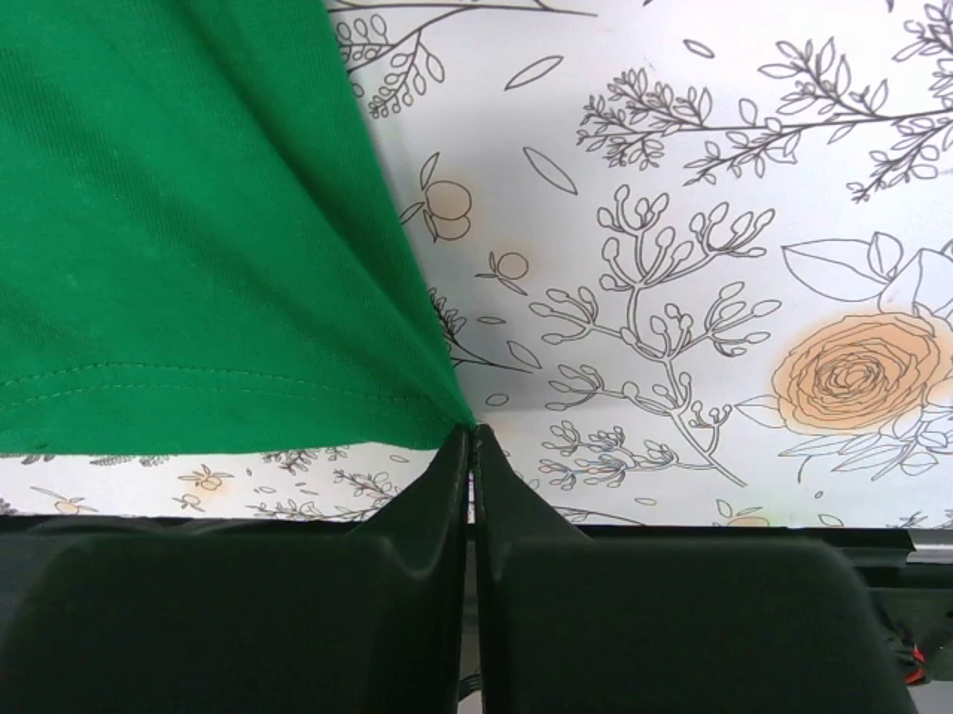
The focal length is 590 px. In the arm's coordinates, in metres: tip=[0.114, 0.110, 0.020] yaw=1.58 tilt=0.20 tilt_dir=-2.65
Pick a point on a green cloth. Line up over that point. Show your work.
Green cloth: pixel (213, 290)
Spot straight below the gripper: (476, 404)
Error right in the image ≈ -0.062 m
Error up in the image ≈ 0.036 m
Image right, in the arm's axes = (cos(yaw), sin(yaw)) = (cos(1.58), sin(1.58)) = (-0.009, 1.000)
Image up, in the arm's axes = (-sin(yaw), cos(yaw)) = (-1.000, -0.009)
Move = error right · image right + error up · image up = -0.062 · (-0.009, 1.000) + 0.036 · (-1.000, -0.009) = (-0.035, -0.062) m
Goal = tip + move = (0.114, 0.110) + (-0.035, -0.062) = (0.079, 0.048) m
Length of the move = √((-0.035)² + (-0.062)²) = 0.071 m
Lined up already (within 0.02 m)? 0.071 ≥ 0.02, so no
